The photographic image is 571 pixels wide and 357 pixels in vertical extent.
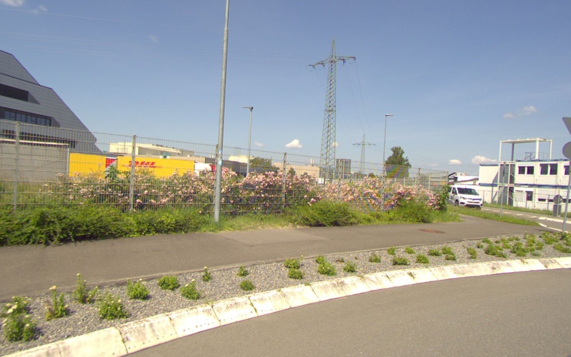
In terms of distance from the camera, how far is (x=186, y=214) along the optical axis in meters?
8.61

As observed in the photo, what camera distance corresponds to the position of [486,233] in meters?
12.5

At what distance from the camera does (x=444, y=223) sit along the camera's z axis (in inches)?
573

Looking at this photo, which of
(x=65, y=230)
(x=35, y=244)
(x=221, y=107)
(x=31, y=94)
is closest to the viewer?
(x=35, y=244)

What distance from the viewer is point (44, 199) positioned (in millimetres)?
7474

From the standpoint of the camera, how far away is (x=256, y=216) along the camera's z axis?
10.4 metres

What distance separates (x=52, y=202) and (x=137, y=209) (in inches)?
71.3

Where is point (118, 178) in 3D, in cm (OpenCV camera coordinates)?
(-393, 0, 890)

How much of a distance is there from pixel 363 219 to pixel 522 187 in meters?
43.0

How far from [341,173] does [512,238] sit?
5054 mm

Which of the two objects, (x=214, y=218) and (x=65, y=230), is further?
(x=214, y=218)

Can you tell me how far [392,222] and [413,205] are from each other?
7.46ft

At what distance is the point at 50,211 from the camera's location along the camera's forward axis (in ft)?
21.0

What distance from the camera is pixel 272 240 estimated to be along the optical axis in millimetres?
8119

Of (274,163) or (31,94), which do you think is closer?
(274,163)

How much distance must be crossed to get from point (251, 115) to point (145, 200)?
12.0m

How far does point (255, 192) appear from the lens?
10.8m

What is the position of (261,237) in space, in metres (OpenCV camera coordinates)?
(-0.52, 1.21, 8.42)

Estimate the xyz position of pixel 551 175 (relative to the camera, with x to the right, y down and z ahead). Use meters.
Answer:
(28.42, -0.35, 45.34)

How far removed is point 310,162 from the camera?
39.5 feet

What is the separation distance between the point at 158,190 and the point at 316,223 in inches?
175

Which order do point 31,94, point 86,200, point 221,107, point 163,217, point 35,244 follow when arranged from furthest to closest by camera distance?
point 31,94, point 221,107, point 163,217, point 86,200, point 35,244
